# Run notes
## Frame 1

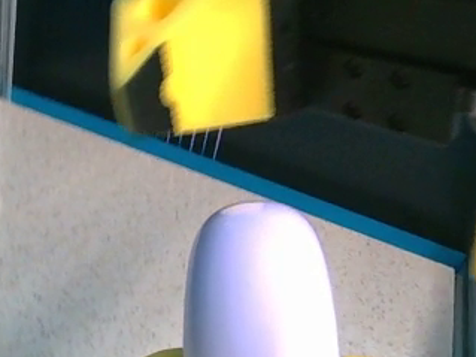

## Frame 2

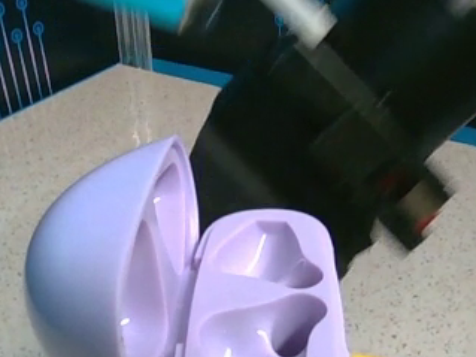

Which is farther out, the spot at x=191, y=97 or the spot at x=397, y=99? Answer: the spot at x=191, y=97
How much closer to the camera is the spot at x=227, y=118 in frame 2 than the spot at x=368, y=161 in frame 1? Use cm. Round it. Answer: 59 cm
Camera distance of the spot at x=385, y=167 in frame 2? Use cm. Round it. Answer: 14 cm
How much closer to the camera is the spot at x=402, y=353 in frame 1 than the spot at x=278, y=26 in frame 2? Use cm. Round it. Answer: 29 cm
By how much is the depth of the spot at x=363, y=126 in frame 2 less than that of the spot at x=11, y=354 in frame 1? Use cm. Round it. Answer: 30 cm
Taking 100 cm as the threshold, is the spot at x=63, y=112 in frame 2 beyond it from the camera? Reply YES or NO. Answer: NO
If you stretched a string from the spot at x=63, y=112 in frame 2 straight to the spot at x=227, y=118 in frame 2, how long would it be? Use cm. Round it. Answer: 65 cm
